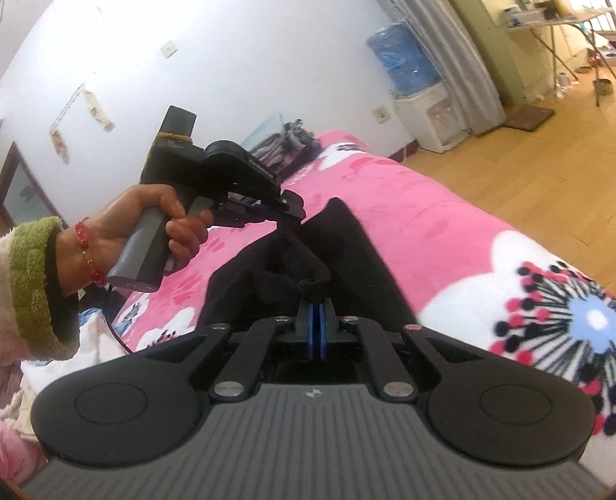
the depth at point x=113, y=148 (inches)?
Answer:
It's 58.8 inches away.
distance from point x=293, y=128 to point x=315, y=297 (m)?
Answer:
It comes to 0.587 metres.
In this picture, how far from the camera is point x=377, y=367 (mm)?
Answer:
I'd estimate 67 millimetres.
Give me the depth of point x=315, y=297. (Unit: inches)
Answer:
Approximately 4.7 inches.
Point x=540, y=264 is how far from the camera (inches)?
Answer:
Maybe 6.0 inches.
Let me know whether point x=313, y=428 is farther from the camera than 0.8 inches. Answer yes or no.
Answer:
Yes.
